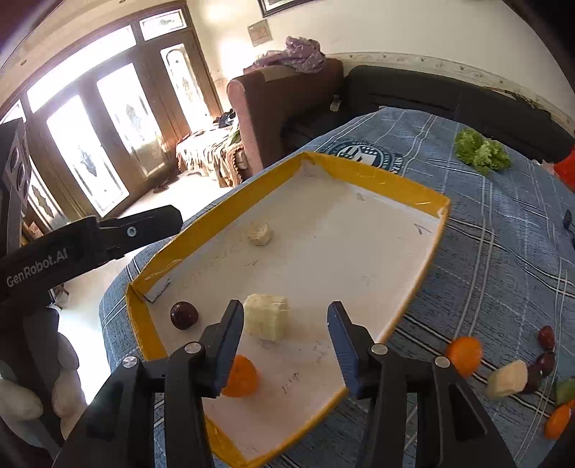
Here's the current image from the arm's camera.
front-most of the spot at (421, 103), the spot at (378, 219) - the spot at (378, 219)
front-most of the spot at (110, 267), the spot at (163, 146) - the spot at (110, 267)
front-most of the spot at (318, 353), the spot at (226, 188) - the spot at (318, 353)
